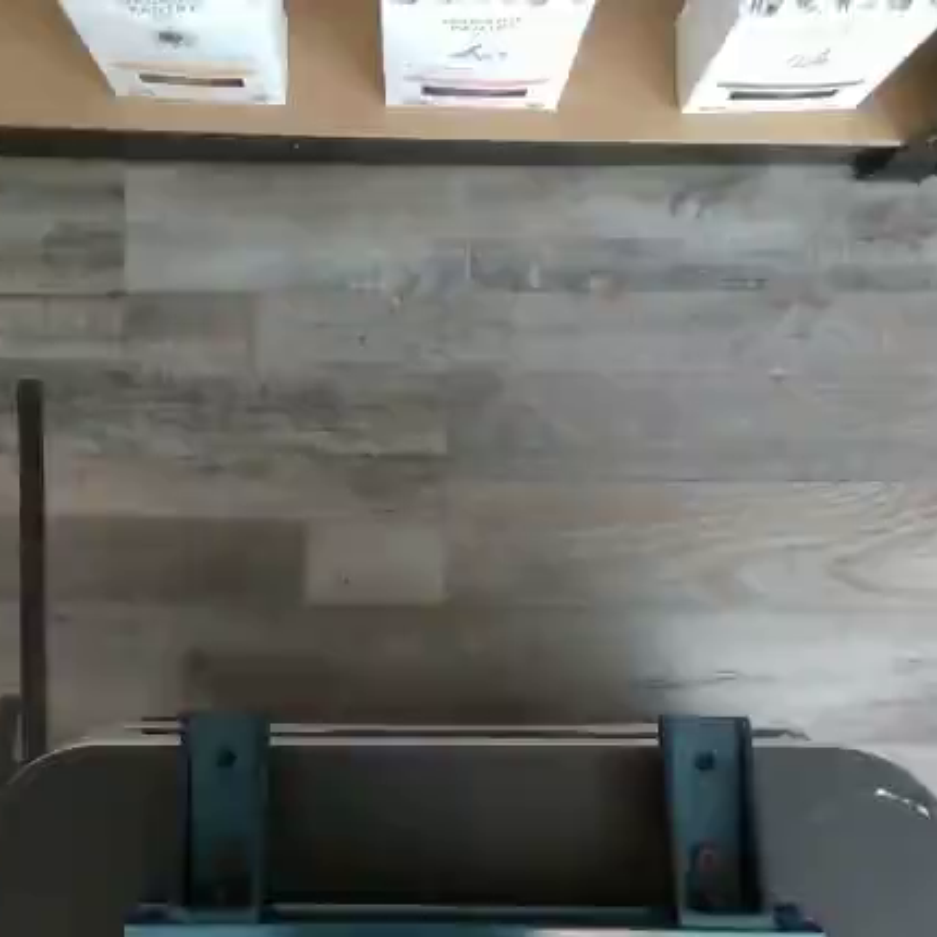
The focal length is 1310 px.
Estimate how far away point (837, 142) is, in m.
0.920
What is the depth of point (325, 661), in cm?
98.7
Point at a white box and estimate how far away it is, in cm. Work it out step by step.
Position in the image: (750, 55)
Edges: (678, 56), (905, 56)
Apparent size = 905 - 678 = 227 px
Real size ≈ 14.2 cm
Depth = focal length · real size / apparent size = 1310 · 14.2 / 227 = 81.9 cm
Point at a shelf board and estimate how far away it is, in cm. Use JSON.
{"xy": [29, 70], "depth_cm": 92.7}
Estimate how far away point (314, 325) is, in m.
0.993
